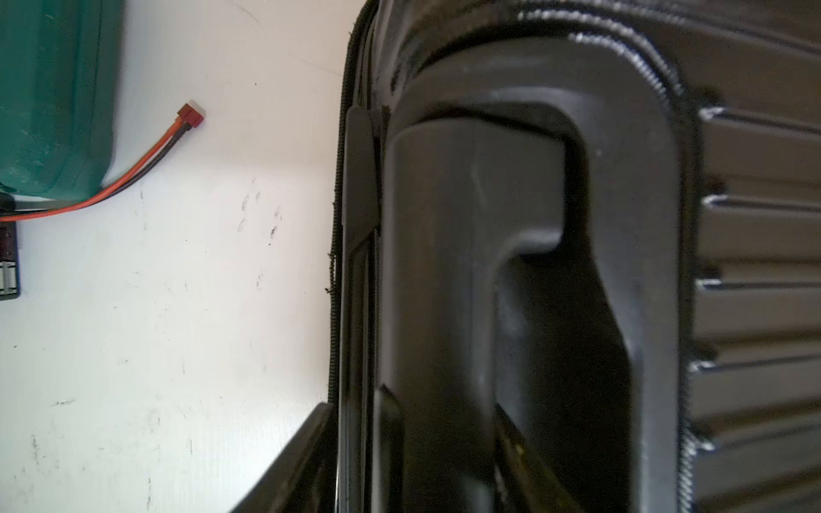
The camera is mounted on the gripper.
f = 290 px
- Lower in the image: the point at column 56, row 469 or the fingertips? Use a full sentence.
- The point at column 56, row 469 is lower in the image.
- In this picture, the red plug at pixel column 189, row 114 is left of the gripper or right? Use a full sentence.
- To line up with the red plug at pixel column 189, row 114, the gripper must shift left.
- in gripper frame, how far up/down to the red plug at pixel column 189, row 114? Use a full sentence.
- The up/down move of the end effector in its own frame that lines it up with the red plug at pixel column 189, row 114 is 3.1 inches up.
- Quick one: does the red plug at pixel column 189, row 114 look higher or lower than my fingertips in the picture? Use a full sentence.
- In the picture, the red plug at pixel column 189, row 114 appears higher than the fingertips.
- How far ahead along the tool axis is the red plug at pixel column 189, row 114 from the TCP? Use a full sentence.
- Projected onto the approach axis, the distance from the fingertips to the red plug at pixel column 189, row 114 comes to 7.0 inches.
